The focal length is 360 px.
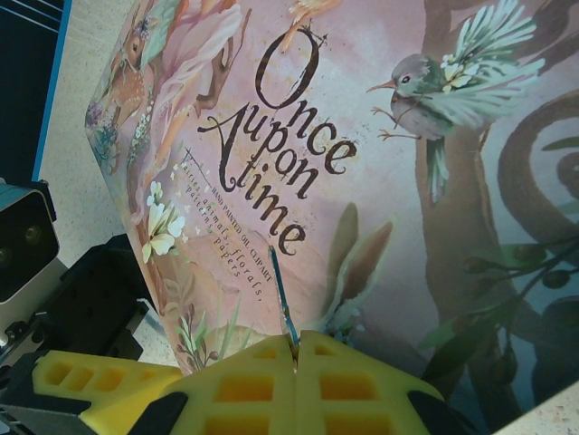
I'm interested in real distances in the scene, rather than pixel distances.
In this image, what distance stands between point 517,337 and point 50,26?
0.80 m

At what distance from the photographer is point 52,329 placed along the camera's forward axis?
181 mm

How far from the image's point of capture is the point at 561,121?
0.216 ft

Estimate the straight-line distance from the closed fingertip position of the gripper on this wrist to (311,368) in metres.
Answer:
0.02

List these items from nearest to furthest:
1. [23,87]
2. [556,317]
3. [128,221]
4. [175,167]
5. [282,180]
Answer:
[556,317]
[282,180]
[175,167]
[128,221]
[23,87]

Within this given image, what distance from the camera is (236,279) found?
4.69 inches

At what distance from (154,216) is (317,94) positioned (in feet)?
0.31

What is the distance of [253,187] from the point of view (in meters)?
0.12

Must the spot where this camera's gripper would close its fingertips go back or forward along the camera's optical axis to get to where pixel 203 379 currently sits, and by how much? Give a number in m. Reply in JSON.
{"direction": "back", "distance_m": 0.025}

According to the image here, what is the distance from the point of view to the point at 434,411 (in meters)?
0.06

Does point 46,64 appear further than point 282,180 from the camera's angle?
Yes

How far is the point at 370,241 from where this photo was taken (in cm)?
8.8

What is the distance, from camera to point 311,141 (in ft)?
0.34

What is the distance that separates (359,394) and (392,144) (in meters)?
0.06

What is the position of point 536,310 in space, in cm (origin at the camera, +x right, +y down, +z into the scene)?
(4.6, 1.7, 6.6)

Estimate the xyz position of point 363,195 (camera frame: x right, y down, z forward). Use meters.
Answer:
(0.019, -0.007, 0.091)

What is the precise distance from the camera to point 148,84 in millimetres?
174

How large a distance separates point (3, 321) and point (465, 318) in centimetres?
19.7

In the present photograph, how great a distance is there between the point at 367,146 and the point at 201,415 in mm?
70

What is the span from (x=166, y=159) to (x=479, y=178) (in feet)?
0.41

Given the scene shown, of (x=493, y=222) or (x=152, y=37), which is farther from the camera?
(x=152, y=37)

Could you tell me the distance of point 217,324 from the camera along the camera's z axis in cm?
12.4

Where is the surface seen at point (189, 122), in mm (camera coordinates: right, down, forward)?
(-42, -41, 148)

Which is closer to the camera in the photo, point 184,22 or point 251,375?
point 251,375

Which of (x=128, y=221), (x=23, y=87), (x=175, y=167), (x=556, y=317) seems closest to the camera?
(x=556, y=317)

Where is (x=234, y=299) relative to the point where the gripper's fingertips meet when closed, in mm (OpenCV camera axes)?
(-20, -8, 26)

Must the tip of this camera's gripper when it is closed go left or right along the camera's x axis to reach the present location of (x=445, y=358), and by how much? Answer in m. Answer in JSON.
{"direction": "right", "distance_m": 0.032}
